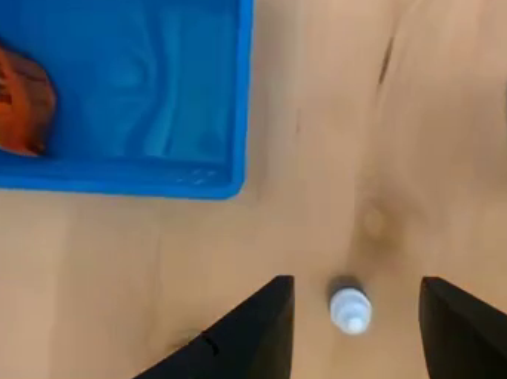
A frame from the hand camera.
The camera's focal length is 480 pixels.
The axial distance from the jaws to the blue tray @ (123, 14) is 15 cm.
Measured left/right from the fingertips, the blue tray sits 10 cm left.
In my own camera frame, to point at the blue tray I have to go up.
